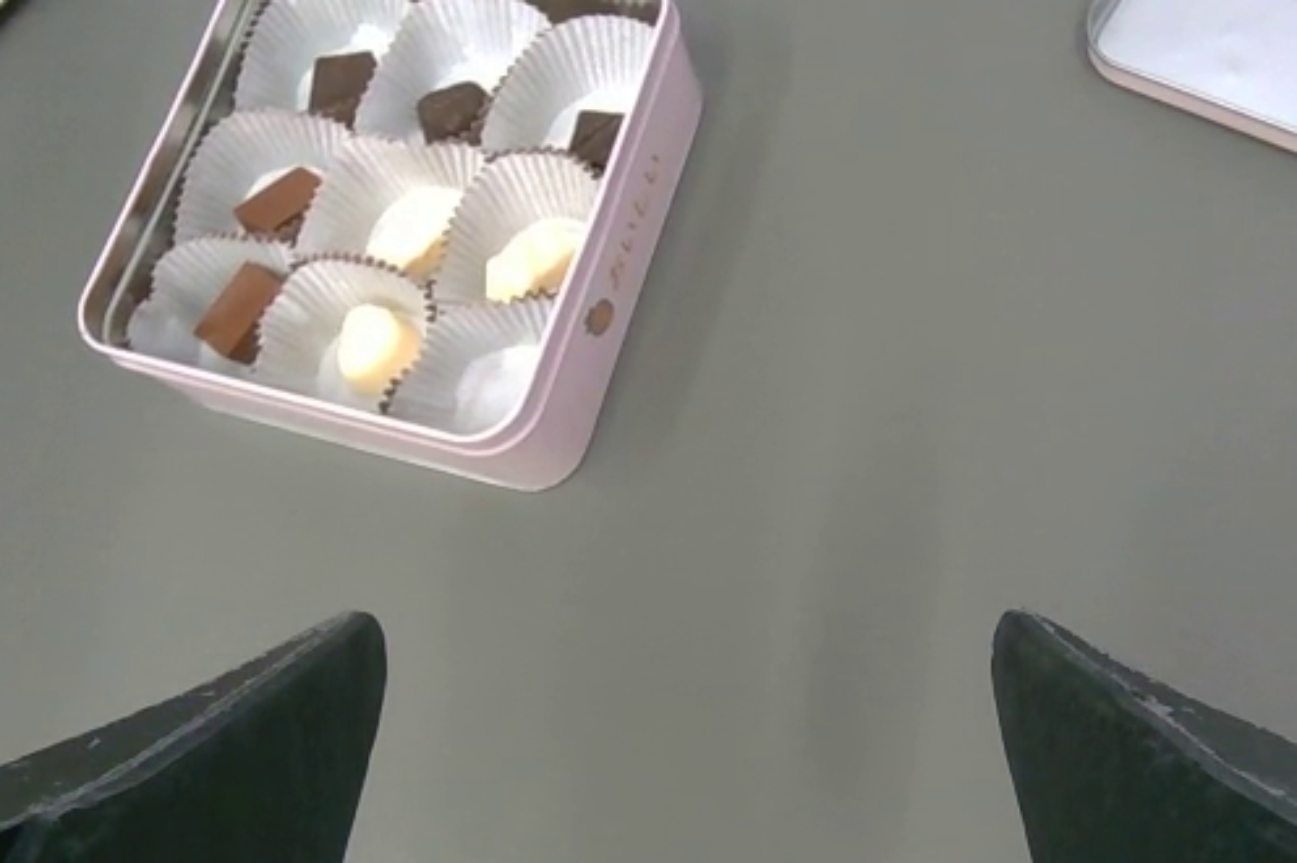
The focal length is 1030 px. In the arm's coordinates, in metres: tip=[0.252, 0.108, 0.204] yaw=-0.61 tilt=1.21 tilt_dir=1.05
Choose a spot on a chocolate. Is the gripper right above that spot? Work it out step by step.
Chocolate: pixel (226, 328)
Going straight down, the gripper lands at: (818, 746)
Gap right in the picture ≈ -0.217 m
Gap up in the picture ≈ 0.156 m
Picture right, in the arm's axes = (cos(yaw), sin(yaw)) = (cos(-0.61), sin(-0.61)) = (0.820, -0.573)
Picture up, in the arm's axes = (-sin(yaw), cos(yaw)) = (0.573, 0.820)
Move = gap right · picture right + gap up · picture up = -0.217 · (0.820, -0.573) + 0.156 · (0.573, 0.820) = (-0.089, 0.252) m
Target = tip + move = (0.252, 0.108) + (-0.089, 0.252) = (0.163, 0.360) m
Length of the move = √((-0.089)² + 0.252²) = 0.267 m
Lined up (within 0.02 m)? 0.267 ≥ 0.02, so no
